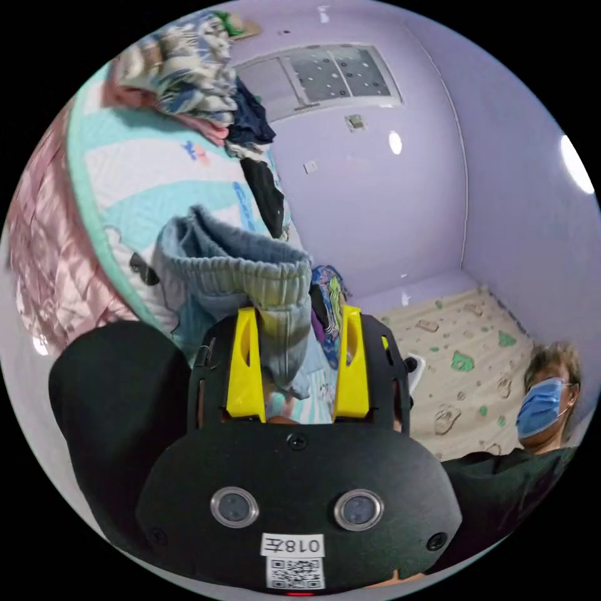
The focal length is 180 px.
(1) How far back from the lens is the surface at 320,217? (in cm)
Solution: Its depth is about 161.5 centimetres.
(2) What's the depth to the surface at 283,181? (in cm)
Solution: The surface at 283,181 sits about 137.6 centimetres away.
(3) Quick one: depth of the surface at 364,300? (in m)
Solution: About 2.168 metres from the camera.
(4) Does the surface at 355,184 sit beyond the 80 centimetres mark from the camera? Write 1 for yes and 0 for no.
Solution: 1
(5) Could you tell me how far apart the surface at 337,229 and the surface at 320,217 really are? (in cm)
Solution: About 21.3 centimetres apart.
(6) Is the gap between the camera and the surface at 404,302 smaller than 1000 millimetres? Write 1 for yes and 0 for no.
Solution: 0
